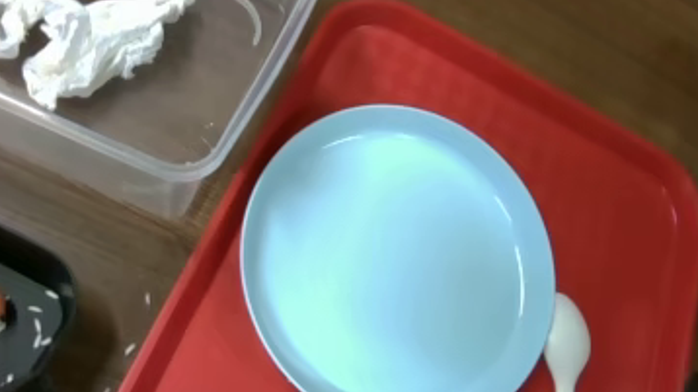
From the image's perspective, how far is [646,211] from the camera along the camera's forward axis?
1.433 feet

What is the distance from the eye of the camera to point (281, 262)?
0.347 meters

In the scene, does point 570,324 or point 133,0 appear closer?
point 133,0

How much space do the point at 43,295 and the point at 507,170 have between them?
10.44 inches

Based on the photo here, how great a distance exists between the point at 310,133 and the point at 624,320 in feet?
0.768

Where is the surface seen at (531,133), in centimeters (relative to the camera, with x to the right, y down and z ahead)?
(12.6, -4.3, 43.1)

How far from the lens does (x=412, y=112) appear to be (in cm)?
38.7

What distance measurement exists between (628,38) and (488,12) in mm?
127

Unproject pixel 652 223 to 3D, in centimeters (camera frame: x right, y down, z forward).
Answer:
(21.3, 1.9, 43.5)

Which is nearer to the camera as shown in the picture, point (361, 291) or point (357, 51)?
point (361, 291)

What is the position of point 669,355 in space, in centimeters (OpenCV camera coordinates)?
(20.5, 10.2, 39.6)

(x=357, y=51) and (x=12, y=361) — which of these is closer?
(x=12, y=361)

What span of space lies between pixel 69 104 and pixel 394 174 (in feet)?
0.616

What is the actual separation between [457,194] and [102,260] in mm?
207

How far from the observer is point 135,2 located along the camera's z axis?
34.7 centimetres

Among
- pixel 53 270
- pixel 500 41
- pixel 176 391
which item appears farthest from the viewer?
pixel 500 41

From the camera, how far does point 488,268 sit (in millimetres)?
382

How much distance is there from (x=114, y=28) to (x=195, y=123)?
66 mm

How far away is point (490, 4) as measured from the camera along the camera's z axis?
0.464 meters

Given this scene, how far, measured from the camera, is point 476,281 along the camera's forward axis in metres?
0.377

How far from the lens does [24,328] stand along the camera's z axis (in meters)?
0.303

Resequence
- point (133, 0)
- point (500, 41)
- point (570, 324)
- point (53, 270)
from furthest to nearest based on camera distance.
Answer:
point (500, 41) > point (570, 324) > point (133, 0) > point (53, 270)

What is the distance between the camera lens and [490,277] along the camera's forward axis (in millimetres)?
380
